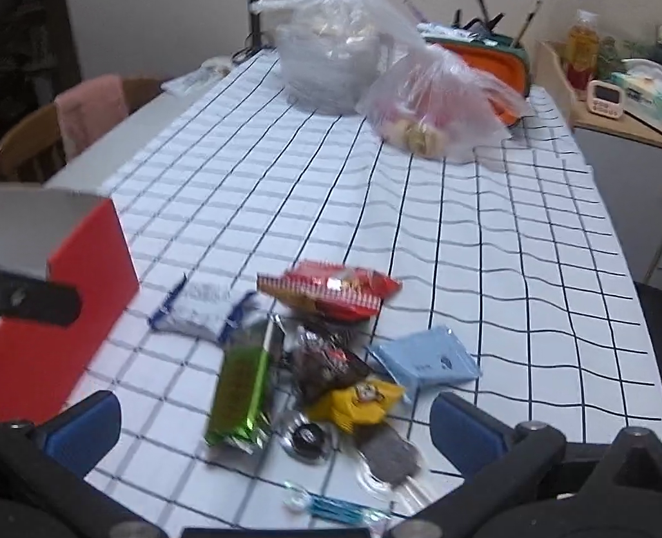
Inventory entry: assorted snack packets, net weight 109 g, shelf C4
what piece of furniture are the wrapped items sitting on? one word Table
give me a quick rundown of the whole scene A pile of small wrapped items in various colors sits on a white cloth with dark grid lines, between two dark gripper fingers with blue pads. A red box is at the left edge, and tied plastic bags sit at the far end. There's a chair with a pink cloth on the left and a bottle on a wooden surface at the upper right.
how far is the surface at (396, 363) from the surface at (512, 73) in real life The direct distance between the surface at (512, 73) and the surface at (396, 363) works out to 20.3 inches.
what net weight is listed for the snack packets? 109 g
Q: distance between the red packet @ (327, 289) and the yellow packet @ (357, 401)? From the red packet @ (327, 289) to the yellow packet @ (357, 401) it is 3.7 inches.
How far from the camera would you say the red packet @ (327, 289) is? The distance between the lens and the red packet @ (327, 289) is 14.7 inches.
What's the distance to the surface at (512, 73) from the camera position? The surface at (512, 73) sits 25.3 inches from the camera.
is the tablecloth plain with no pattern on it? No, it has a grid.
